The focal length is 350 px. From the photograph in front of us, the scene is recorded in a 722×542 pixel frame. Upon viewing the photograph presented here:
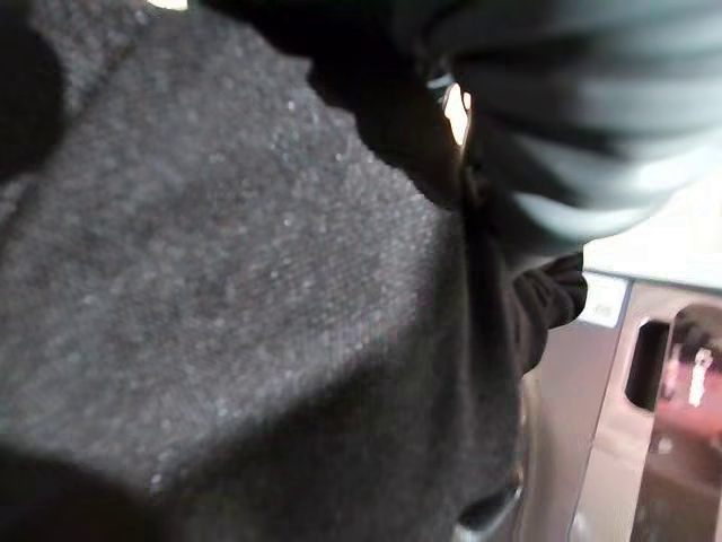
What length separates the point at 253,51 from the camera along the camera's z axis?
69mm

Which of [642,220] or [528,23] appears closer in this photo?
[528,23]

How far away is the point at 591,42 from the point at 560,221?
3.4 cm

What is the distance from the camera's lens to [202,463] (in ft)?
0.24

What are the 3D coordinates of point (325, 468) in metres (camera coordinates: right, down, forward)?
(-0.008, 0.033, 0.066)

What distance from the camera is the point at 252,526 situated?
6.2cm

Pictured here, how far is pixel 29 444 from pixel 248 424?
4.5cm

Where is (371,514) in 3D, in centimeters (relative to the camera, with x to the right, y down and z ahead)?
(0.1, 4.1, 6.5)

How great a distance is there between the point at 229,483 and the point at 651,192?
3.75 inches

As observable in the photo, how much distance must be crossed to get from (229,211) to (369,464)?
0.06 metres

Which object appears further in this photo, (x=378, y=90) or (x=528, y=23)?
(x=378, y=90)

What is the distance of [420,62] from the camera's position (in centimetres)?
7.0

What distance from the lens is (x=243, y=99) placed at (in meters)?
0.07

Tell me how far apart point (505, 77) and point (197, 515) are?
3.87 inches

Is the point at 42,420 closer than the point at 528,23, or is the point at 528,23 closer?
the point at 528,23

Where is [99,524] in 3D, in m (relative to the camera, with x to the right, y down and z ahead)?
(-0.053, 0.046, 0.069)

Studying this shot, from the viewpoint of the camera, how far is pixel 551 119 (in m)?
0.06

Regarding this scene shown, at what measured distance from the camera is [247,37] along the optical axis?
2.70 inches

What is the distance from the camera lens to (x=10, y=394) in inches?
2.82

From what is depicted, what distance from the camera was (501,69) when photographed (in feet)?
0.19

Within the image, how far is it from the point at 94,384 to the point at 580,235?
0.355 feet
